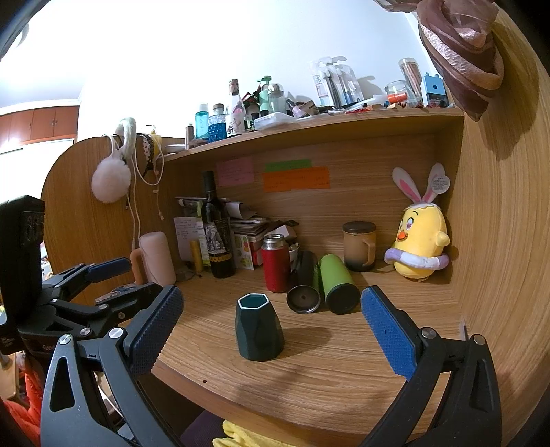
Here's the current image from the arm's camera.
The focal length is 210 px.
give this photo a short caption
robot gripper over a cluttered wooden desk
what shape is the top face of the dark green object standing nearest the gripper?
roughly a hexagon
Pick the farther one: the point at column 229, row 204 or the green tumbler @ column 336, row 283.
the point at column 229, row 204
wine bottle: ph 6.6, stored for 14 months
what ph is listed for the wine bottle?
ph 6.6
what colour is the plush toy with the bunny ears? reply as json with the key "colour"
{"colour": "yellow"}
